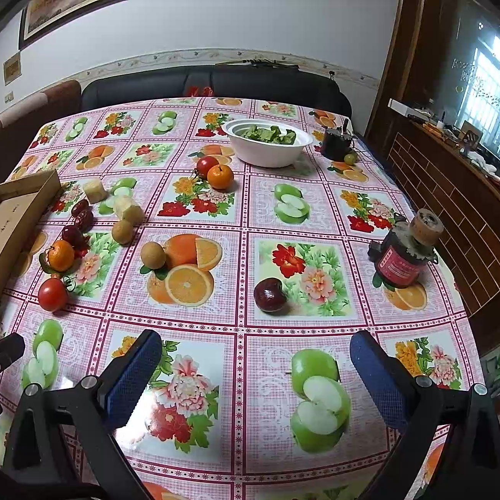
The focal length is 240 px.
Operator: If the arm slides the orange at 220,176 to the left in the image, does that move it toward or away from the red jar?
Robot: Away from.
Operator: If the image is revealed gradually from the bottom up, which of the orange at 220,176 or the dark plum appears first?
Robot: The dark plum.
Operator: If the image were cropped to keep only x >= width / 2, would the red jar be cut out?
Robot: No.
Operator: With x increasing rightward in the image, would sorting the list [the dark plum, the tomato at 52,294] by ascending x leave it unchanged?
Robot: No.
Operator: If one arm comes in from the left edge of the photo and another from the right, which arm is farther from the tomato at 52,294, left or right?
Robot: Right.
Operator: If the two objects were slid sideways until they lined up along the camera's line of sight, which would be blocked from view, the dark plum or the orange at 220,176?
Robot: The orange.
